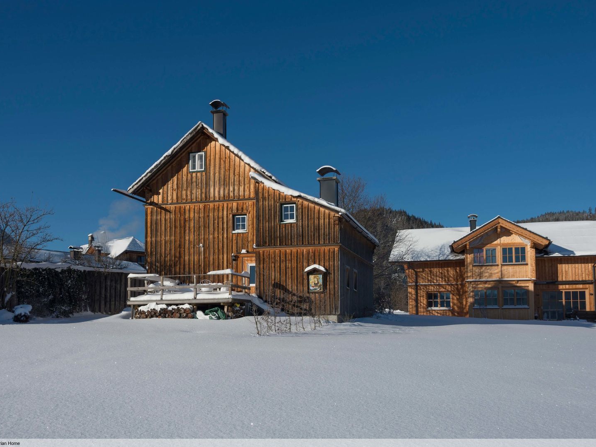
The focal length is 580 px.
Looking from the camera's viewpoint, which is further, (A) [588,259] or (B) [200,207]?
(A) [588,259]

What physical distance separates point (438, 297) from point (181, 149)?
18.0 metres

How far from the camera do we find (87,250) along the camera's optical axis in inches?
2408

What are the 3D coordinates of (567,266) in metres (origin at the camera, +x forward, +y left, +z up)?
(31.46, -14.79, -2.35)

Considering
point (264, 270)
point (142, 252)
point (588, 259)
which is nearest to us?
point (264, 270)

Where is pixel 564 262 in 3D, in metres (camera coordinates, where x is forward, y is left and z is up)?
(31.48, -14.64, -2.13)

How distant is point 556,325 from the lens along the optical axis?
23.3m

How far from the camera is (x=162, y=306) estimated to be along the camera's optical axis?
67.4ft

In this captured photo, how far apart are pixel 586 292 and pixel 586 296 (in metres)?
0.22

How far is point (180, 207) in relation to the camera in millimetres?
23756

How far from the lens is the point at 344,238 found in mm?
22266

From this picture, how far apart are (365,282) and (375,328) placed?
33.7 feet

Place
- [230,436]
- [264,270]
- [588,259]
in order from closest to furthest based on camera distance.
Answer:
[230,436] < [264,270] < [588,259]

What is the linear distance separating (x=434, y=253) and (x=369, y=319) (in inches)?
474

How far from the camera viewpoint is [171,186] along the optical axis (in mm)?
23935

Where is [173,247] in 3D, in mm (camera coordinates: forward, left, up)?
(23683, 5090, -971)

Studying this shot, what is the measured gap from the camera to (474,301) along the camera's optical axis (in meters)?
31.4

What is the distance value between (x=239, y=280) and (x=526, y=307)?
1641 cm

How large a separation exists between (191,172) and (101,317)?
6637 mm

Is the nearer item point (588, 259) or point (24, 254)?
point (24, 254)

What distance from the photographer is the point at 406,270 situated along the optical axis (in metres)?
34.3

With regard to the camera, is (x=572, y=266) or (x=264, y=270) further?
(x=572, y=266)

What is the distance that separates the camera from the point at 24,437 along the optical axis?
5.07 meters
